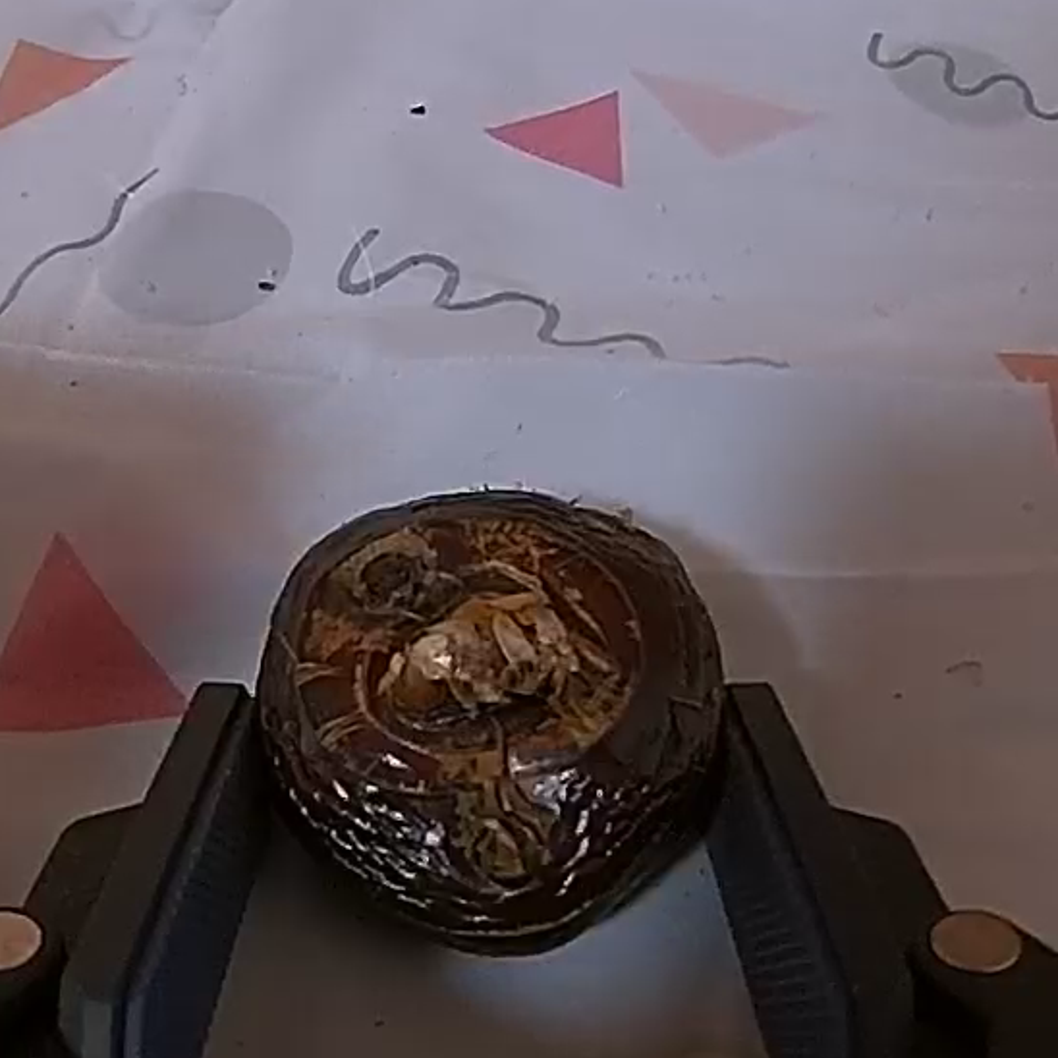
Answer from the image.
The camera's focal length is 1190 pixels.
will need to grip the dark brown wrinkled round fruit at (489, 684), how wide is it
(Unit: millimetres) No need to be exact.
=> 42 millimeters
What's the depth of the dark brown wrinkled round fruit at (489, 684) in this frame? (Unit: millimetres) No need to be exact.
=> 103 millimeters
